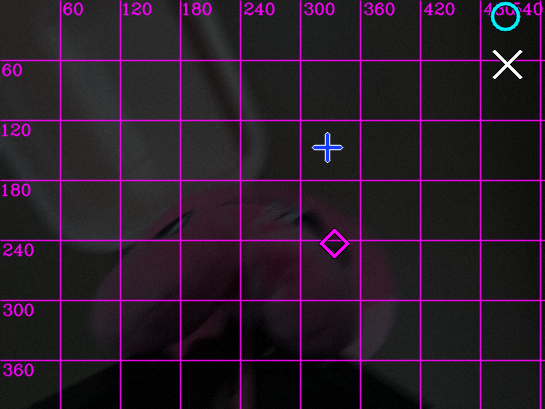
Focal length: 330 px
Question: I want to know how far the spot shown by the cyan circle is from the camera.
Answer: about 16.7 in

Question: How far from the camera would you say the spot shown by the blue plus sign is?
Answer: about 18.1 in

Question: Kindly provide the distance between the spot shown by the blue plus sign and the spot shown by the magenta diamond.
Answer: about 13.5 in

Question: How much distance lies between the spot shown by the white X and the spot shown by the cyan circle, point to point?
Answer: about 2.3 in

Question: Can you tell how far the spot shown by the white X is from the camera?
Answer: about 17.2 in

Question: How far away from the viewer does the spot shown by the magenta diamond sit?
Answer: about 5.3 in

